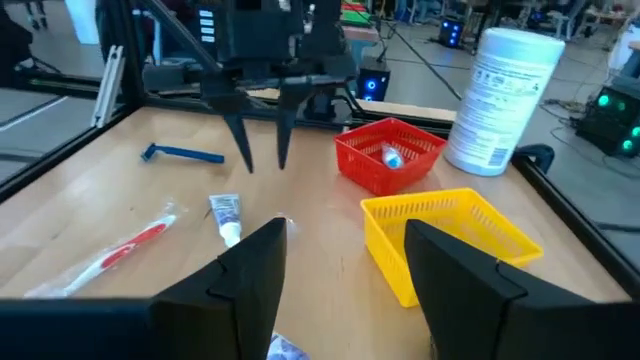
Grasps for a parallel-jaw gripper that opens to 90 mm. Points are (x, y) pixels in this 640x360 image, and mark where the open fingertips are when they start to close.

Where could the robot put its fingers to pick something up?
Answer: [[209, 220], [247, 214]]

